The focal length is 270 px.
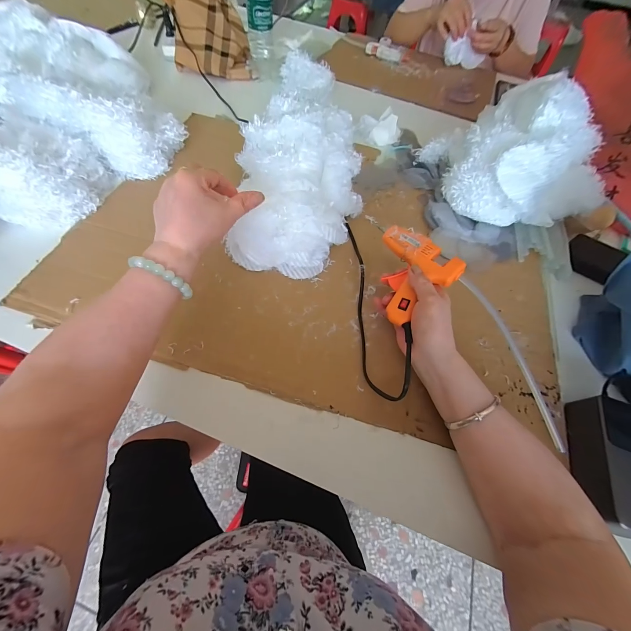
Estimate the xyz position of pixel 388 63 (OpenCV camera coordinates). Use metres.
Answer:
(0.219, -0.754, 0.819)

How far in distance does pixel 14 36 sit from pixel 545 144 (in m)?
1.134

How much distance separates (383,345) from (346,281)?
0.375ft

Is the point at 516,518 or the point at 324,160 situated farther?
the point at 324,160

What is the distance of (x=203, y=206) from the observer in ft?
0.915

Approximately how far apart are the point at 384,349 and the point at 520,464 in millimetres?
173

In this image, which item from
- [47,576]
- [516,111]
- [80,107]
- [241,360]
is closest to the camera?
[47,576]

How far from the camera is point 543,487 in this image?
0.244m

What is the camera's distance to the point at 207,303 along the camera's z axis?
1.223ft

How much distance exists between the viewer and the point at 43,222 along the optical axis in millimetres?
415

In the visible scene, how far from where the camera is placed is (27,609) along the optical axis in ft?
0.423

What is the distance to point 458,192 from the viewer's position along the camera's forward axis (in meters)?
0.476

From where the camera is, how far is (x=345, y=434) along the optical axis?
0.466 meters

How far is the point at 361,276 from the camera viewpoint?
402 millimetres

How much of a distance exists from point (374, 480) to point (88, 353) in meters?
0.422

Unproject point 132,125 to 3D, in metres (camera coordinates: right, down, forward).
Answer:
(-0.303, -0.316, 0.454)

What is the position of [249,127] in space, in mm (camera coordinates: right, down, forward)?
(-109, -311, 452)

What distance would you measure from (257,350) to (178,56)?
847 millimetres

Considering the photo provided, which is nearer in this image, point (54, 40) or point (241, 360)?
point (241, 360)

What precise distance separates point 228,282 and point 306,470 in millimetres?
340

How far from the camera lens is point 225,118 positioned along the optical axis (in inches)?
23.92

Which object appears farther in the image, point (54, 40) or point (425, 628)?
point (54, 40)

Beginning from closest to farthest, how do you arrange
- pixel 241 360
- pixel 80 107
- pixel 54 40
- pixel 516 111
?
pixel 241 360
pixel 80 107
pixel 516 111
pixel 54 40
